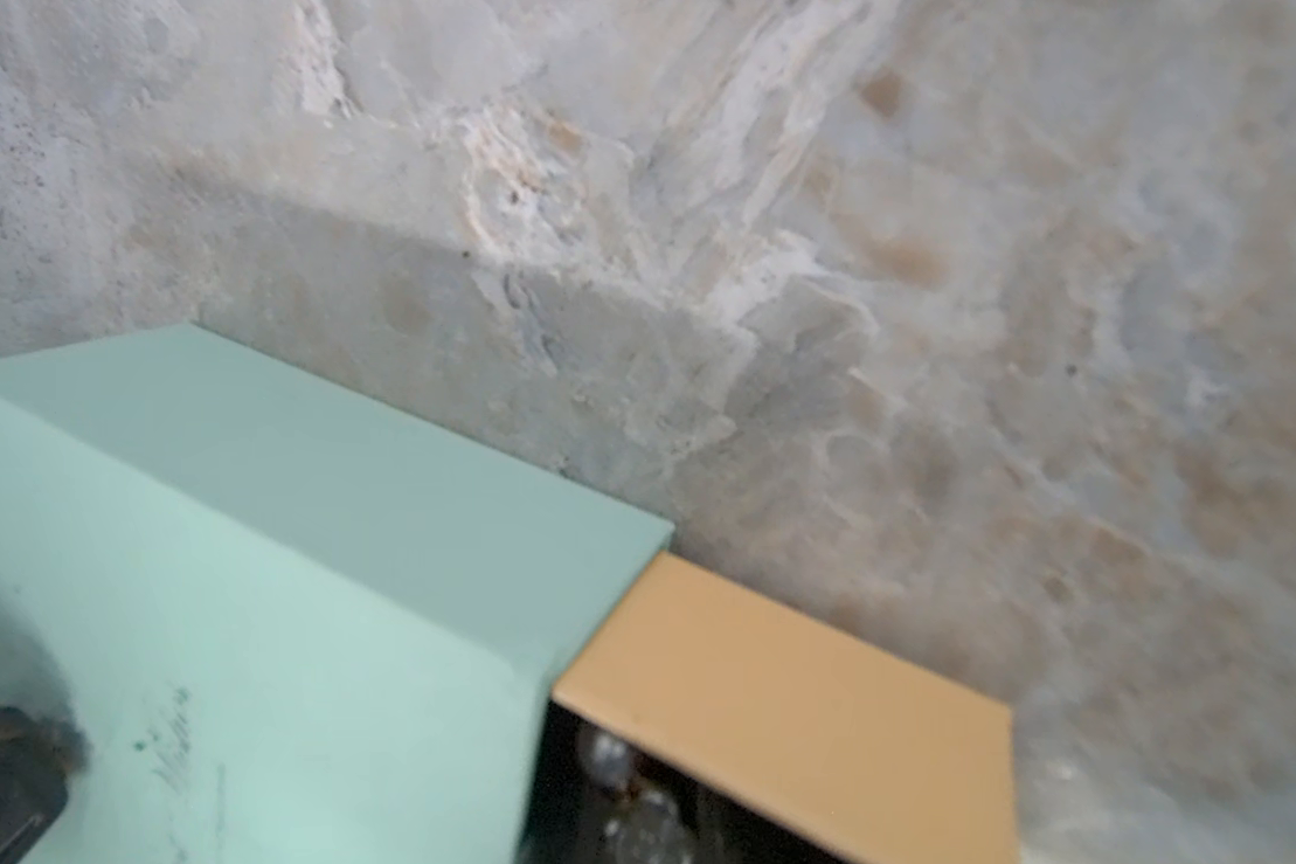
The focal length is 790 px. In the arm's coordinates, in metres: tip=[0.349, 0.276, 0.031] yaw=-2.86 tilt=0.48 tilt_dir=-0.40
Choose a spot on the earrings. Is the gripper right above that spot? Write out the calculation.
Earrings: pixel (645, 845)
Spot straight below the gripper: (662, 802)
Error right in the image ≈ 0.000 m
Error up in the image ≈ 0.000 m
Image right, in the arm's axes = (cos(yaw), sin(yaw)) = (cos(-2.86), sin(-2.86)) = (-0.961, -0.278)
Image up, in the arm's axes = (-sin(yaw), cos(yaw)) = (0.278, -0.961)
Move = error right * image right + error up * image up = 0.000 * (-0.961, -0.278) + 0.000 * (0.278, -0.961) = (0.000, 0.000) m
New position = tip + move = (0.349, 0.276) + (0.000, 0.000) = (0.349, 0.276) m
Distance to move = sqrt(0.000^2 + 0.000^2) = 0.000 m
Lined up (within 0.02 m)? 0.000 < 0.02, so yes
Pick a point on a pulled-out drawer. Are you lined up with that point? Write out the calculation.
Pulled-out drawer: pixel (796, 695)
Spot straight below the gripper: (662, 802)
Error right in the image ≈ 0.016 m
Error up in the image ≈ 0.019 m
Image right, in the arm's axes = (cos(yaw), sin(yaw)) = (cos(-2.86), sin(-2.86)) = (-0.961, -0.278)
Image up, in the arm's axes = (-sin(yaw), cos(yaw)) = (0.278, -0.961)
Move = error right * image right + error up * image up = 0.016 * (-0.961, -0.278) + 0.019 * (0.278, -0.961) = (-0.010, -0.023) m
New position = tip + move = (0.349, 0.276) + (-0.010, -0.023) = (0.339, 0.253) m
Distance to move = sqrt((-0.010)^2 + (-0.023)^2) = 0.025 m
Lined up (within 0.02 m)? 0.025 >= 0.02, so no
